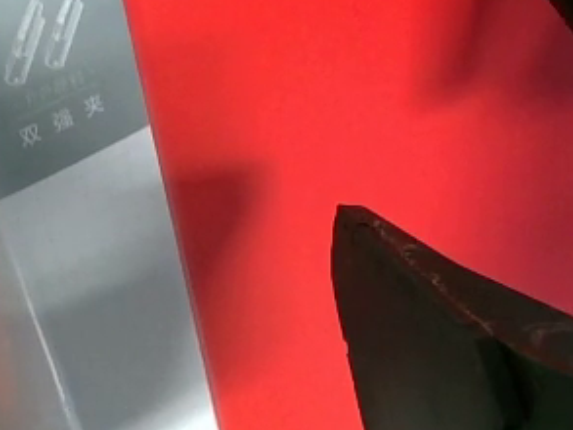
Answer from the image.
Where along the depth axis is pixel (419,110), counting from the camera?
21.6 cm
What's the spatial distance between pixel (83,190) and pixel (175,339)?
4.8 cm
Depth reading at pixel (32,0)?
11.2 cm
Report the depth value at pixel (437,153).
22.9 cm
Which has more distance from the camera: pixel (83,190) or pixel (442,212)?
pixel (442,212)
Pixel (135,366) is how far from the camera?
16.1 cm
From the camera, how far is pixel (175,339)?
16.9 cm
